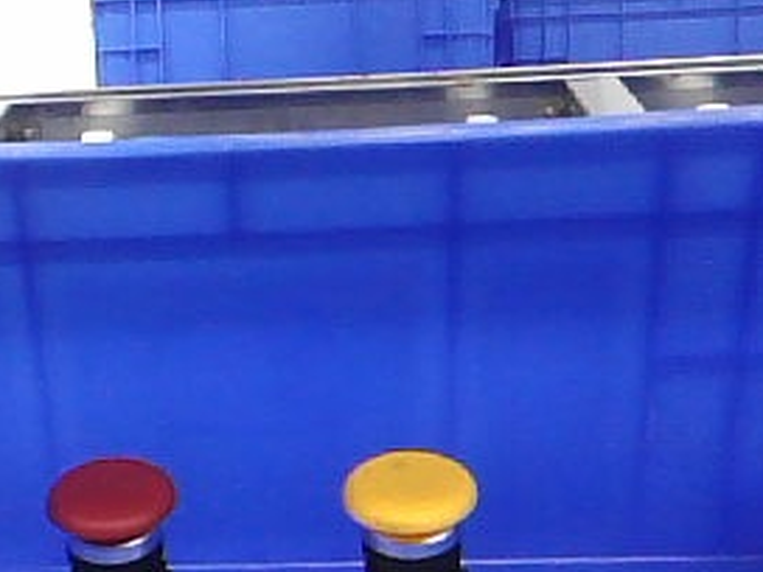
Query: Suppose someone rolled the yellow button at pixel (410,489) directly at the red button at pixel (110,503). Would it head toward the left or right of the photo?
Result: left
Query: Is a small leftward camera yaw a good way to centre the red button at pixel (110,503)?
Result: yes
